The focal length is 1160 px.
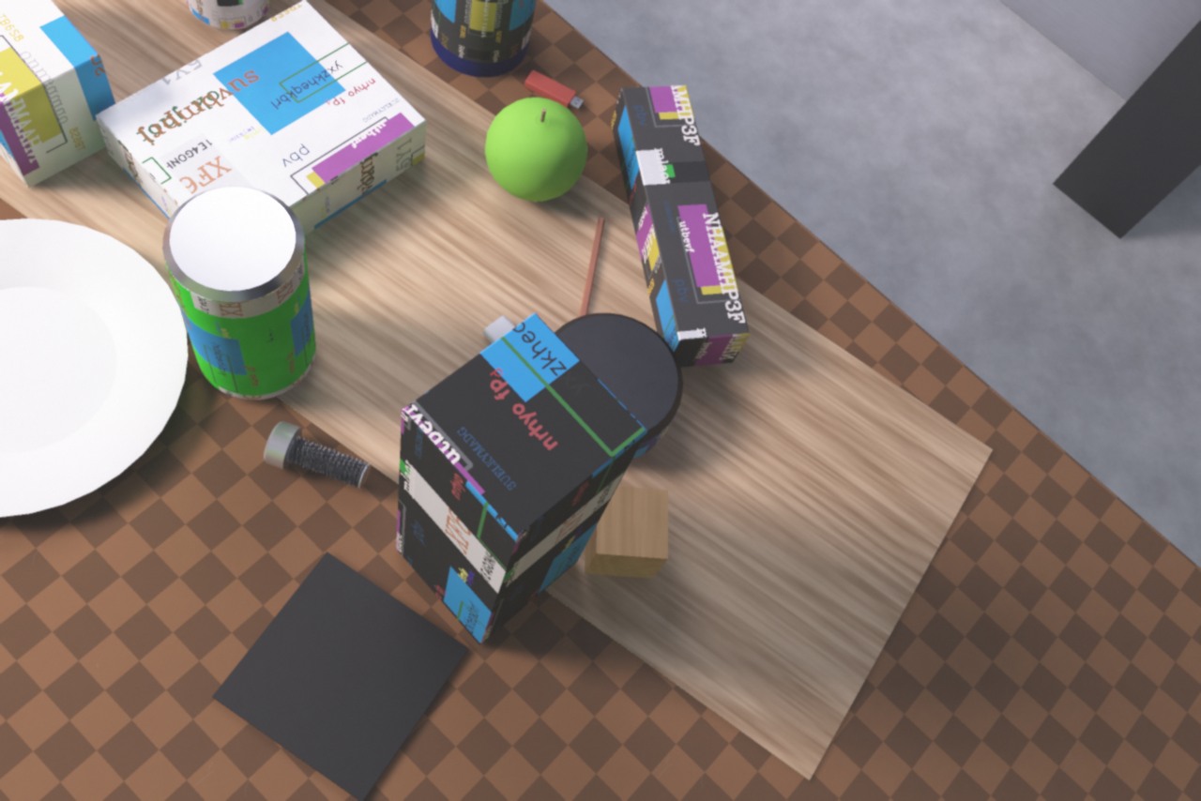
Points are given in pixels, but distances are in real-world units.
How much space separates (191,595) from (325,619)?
0.07 meters

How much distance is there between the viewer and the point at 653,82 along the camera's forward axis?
1.70 meters

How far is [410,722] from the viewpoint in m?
0.60

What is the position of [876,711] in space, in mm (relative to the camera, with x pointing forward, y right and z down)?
(644, 154, 173)

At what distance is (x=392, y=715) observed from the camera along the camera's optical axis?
0.60 metres

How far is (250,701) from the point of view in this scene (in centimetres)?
58.7

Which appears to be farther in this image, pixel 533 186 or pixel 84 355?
pixel 533 186

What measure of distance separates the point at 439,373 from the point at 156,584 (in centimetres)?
19.3

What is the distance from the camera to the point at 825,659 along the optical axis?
65.0cm

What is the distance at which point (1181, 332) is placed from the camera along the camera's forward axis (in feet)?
5.51

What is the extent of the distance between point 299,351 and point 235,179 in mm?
116

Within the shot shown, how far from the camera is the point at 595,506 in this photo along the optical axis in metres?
0.53

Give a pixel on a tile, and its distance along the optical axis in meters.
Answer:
(342, 675), 0.600 meters

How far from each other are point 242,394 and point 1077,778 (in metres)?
0.51

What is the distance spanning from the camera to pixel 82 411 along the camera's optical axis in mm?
631

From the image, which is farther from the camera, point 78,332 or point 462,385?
point 78,332

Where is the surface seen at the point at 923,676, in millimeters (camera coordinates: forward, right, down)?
(657, 183, 157)

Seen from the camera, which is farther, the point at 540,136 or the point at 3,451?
the point at 540,136
